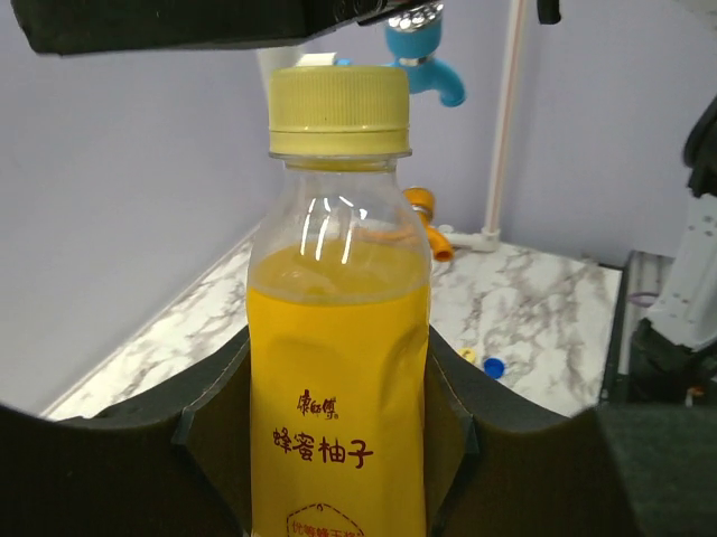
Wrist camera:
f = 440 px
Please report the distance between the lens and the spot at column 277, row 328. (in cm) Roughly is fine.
9
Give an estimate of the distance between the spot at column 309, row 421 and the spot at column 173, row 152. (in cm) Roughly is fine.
77
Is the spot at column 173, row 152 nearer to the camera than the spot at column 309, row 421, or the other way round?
spot at column 309, row 421
